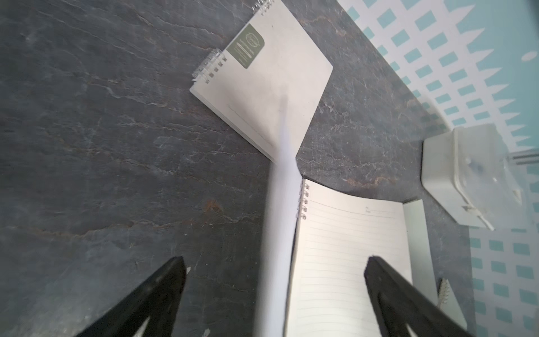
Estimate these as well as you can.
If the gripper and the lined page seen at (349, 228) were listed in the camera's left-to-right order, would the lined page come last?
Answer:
yes
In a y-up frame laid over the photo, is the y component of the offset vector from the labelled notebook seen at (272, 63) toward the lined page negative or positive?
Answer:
negative
